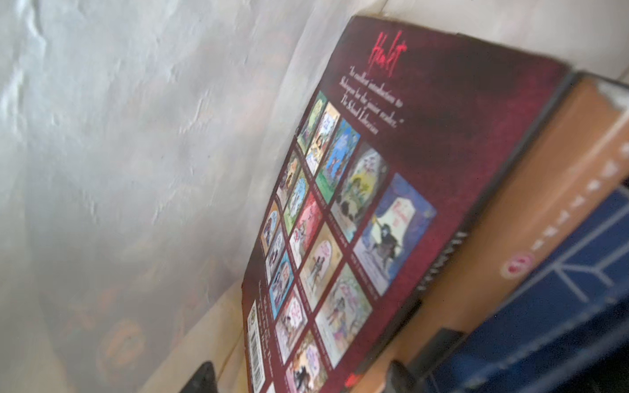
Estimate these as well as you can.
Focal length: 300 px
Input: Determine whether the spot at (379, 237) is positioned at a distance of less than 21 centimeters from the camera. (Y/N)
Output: Y.
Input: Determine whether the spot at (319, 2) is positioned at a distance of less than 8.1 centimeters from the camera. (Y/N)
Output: N.
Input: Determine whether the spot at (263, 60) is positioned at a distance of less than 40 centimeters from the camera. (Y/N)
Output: Y.
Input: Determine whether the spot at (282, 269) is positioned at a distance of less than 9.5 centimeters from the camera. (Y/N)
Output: N.
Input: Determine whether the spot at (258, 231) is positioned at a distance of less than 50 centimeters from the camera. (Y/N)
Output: Y.
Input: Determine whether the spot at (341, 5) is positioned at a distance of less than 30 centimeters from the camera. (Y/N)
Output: Y.
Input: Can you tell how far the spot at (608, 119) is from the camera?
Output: About 6.6 centimeters.
